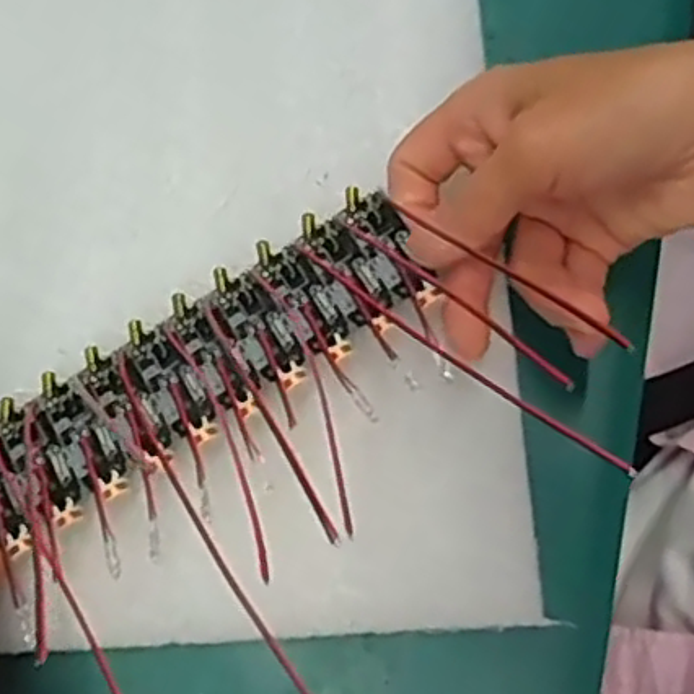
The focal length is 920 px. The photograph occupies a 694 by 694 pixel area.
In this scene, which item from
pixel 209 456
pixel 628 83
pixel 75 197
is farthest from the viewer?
pixel 75 197

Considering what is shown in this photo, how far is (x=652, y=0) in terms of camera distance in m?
0.349

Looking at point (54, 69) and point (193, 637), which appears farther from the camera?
point (54, 69)

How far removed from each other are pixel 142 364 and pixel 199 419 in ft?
0.087

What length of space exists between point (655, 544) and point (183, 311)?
0.738 feet

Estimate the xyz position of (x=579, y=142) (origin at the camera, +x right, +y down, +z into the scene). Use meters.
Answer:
(0.061, -0.054, 0.243)

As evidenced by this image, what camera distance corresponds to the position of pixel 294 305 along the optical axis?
0.931ft

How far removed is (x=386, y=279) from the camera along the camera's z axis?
0.928 ft

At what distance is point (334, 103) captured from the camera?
1.038ft

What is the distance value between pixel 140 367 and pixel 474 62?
0.152 m

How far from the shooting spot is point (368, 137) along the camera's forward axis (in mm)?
310

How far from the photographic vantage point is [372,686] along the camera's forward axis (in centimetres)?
28.0

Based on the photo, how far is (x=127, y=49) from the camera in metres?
0.324

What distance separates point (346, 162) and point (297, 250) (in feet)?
0.132

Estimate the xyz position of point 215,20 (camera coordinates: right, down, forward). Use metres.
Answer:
(-0.047, -0.117, 0.328)

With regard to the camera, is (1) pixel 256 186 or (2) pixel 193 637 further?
(1) pixel 256 186

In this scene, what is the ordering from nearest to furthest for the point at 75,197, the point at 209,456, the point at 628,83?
the point at 628,83 < the point at 209,456 < the point at 75,197

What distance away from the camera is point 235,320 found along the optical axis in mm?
286

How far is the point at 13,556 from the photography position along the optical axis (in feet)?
0.891

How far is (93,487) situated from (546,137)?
165 millimetres

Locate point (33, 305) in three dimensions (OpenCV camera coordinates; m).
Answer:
(-0.101, -0.013, 0.295)

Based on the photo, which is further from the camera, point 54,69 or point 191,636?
point 54,69

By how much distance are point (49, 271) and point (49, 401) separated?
4.4cm
